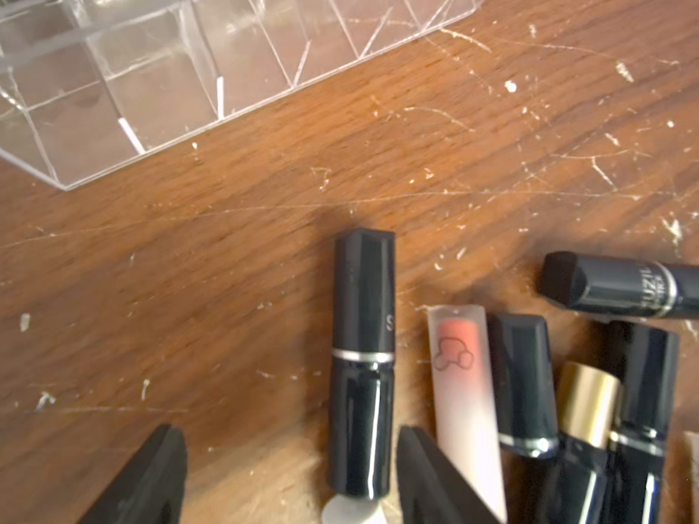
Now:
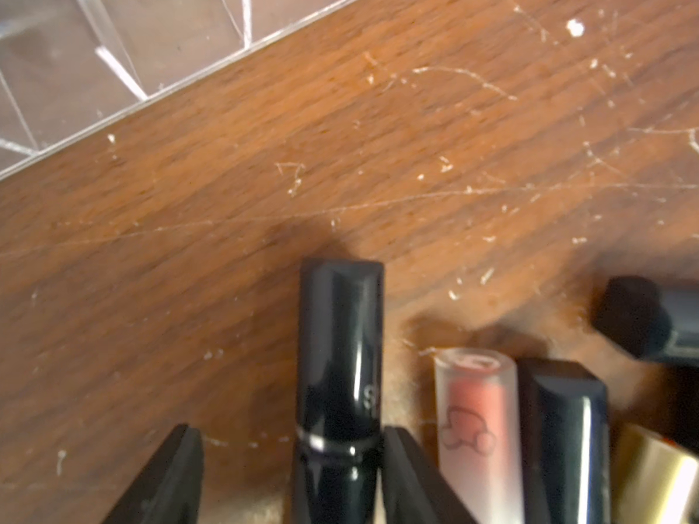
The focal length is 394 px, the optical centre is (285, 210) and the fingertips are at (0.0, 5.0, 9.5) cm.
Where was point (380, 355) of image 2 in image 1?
[394, 297]
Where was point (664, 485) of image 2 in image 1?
[594, 399]
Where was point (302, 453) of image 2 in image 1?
[341, 367]
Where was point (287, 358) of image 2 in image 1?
[320, 309]
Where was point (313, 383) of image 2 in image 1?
[347, 313]
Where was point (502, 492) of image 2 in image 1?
[479, 396]
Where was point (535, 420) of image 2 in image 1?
[501, 348]
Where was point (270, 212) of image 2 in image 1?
[307, 202]
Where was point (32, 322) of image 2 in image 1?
[129, 278]
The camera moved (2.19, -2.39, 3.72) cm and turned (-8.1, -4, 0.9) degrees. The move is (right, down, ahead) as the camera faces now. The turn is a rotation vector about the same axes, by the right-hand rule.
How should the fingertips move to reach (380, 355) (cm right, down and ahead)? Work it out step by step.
In image 1: (394, 297)
Lens distortion: small
With the camera's turn undone = (394, 297) rotated by (8.1, 4, -0.9) degrees = (423, 239)
Disparity in y = 239 - 355 = -116 px
Pixels from centre = 239 - 210 = 29 px
Depth = (focal length * move down - pixels from centre * move ahead) / disparity = (394 * (-2.39) - 29 * 3.72) / (-116) = (-941.66 - 107.88) / (-116) = -1049.54 / (-116) = 9.0 cm
Right of the camera: about 2.2 cm
Down from the camera: about 3.1 cm
Offset = (right, down, depth) - fingertips = (2.2, 3.1, 9.0) - (0.0, 5.0, 9.5) = (2.2, -1.9, -0.5) cm
If I closed now, would that point be between the fingertips? no
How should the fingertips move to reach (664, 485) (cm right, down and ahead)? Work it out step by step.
In image 1: (594, 399)
Lens distortion: small
With the camera's turn undone = (594, 399) rotated by (8.1, 4, -0.9) degrees = (624, 338)
Disparity in y = 338 - 485 = -147 px
Pixels from centre = 338 - 210 = 128 px
Depth = (focal length * move down - pixels from centre * move ahead) / disparity = (394 * (-2.39) - 128 * 3.72) / (-147) = (-941.66 - 476.16) / (-147) = -1417.82 / (-147) = 9.6 cm
Right of the camera: about 9.3 cm
Down from the camera: about 6.3 cm
Offset = (right, down, depth) - fingertips = (9.3, 6.3, 9.6) - (0.0, 5.0, 9.5) = (9.3, 1.3, 0.1) cm
If I closed now, would that point be between the fingertips? no
